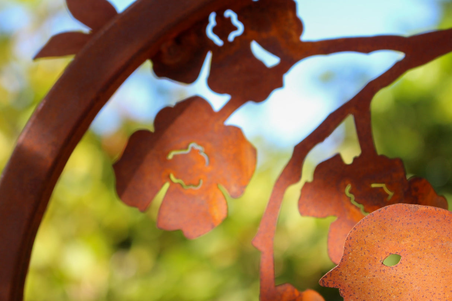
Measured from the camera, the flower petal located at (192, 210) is 298 mm away.
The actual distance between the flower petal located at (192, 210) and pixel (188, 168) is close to 21 mm.
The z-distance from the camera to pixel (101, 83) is 276 mm.
